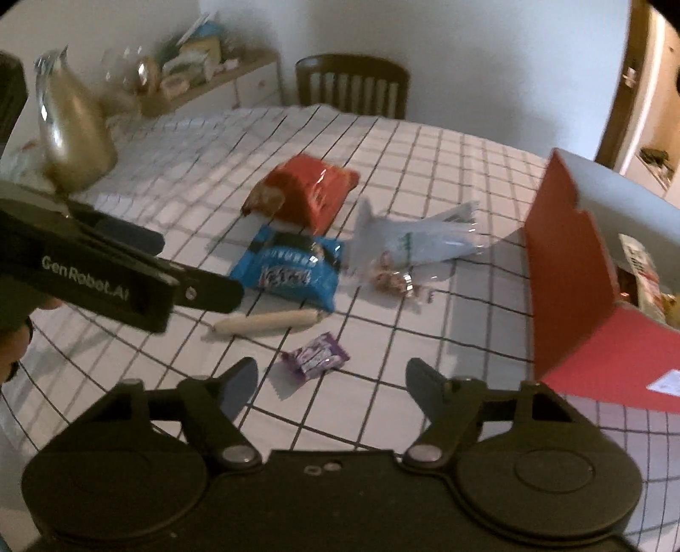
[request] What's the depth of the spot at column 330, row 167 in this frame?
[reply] ~29.5 centimetres
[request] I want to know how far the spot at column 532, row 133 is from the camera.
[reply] ~89.7 centimetres
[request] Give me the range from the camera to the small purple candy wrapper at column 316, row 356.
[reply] ~21.8 centimetres
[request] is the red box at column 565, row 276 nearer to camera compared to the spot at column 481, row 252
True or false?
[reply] True
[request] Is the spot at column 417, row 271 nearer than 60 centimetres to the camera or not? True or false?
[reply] True
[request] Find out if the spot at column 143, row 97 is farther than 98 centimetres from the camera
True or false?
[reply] False
